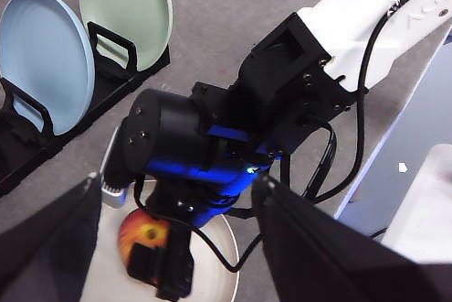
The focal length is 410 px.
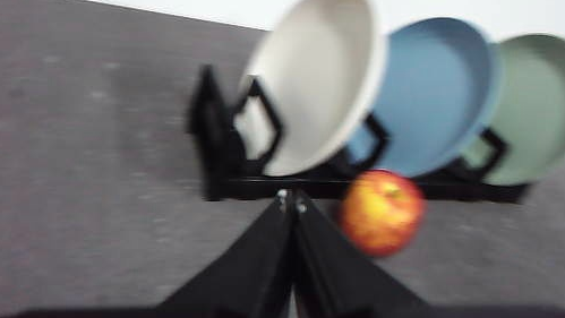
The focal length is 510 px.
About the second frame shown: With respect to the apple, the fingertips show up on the left side of the frame.
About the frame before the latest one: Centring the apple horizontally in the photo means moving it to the right.
